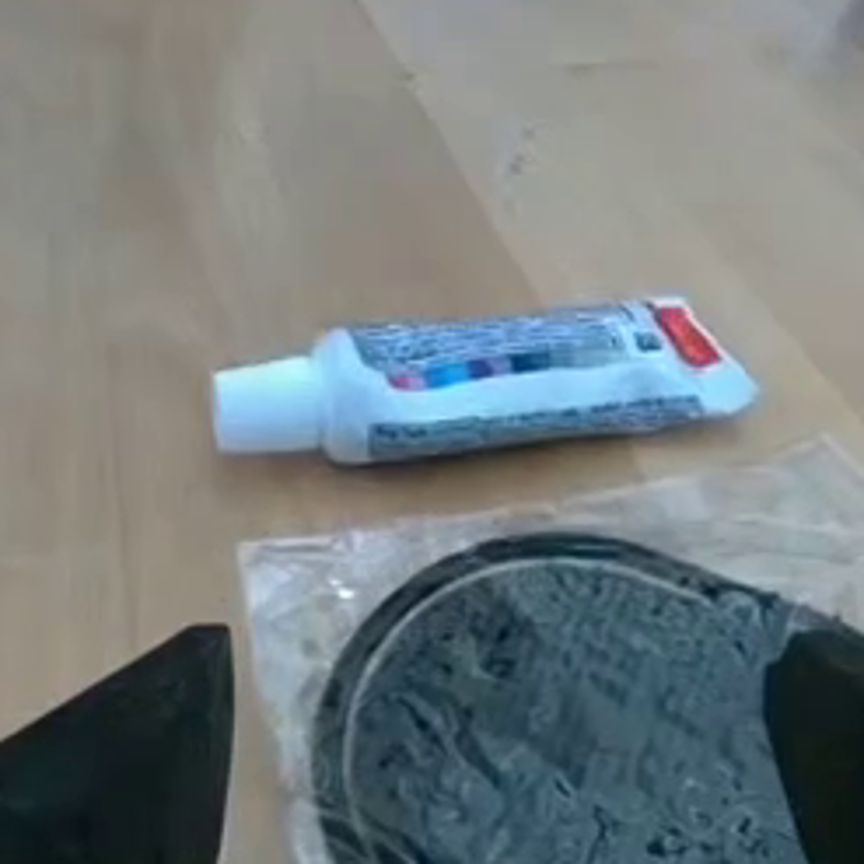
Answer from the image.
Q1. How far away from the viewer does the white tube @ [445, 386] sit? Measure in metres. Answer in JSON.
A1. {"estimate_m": 0.207}

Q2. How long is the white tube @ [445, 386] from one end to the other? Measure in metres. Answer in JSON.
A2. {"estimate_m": 0.101}

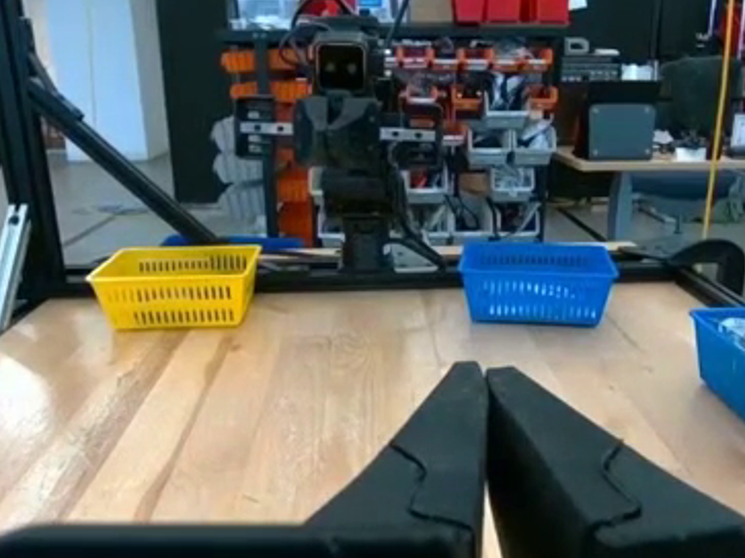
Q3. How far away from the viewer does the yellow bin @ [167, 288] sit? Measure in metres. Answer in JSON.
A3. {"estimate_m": 0.644}

